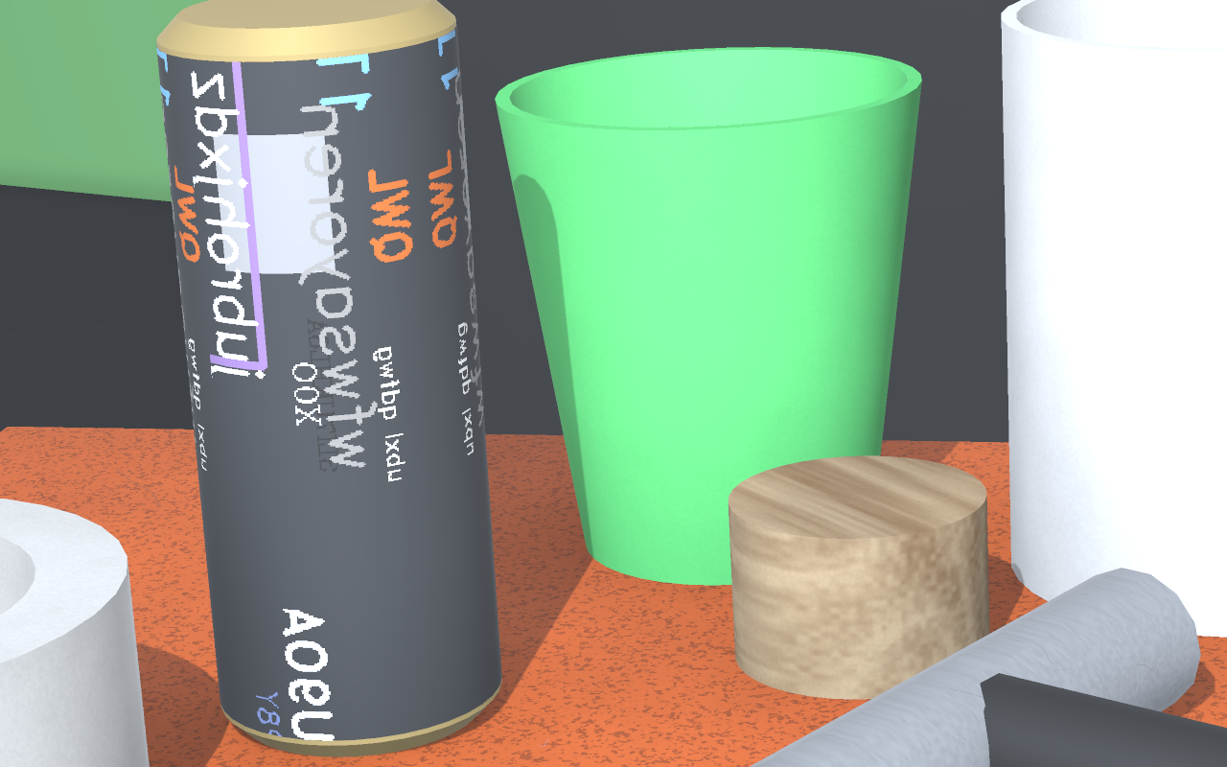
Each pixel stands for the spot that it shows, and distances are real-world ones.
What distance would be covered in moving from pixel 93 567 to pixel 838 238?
0.17 meters

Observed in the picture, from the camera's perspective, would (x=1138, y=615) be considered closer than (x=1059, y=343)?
Yes

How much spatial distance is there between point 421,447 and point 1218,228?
15.4 cm

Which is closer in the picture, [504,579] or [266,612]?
[266,612]

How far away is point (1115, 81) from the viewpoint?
56.6 cm

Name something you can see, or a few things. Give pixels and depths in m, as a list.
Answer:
- cup [710, 276]: 0.602 m

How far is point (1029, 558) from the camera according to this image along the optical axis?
0.62 meters

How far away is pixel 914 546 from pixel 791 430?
0.212ft

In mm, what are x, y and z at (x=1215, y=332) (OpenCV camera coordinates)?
(113, -10, 570)

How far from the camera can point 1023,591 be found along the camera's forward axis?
2.025ft

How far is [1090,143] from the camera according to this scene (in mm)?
573

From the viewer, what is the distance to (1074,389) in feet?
1.94

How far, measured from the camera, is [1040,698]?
19.58 inches

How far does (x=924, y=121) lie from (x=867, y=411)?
1.246 feet

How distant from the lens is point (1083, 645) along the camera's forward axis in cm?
52.3

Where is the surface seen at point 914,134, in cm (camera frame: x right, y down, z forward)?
(6.2, -5.1, 62.5)

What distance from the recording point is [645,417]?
0.62m

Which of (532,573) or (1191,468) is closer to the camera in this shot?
(1191,468)
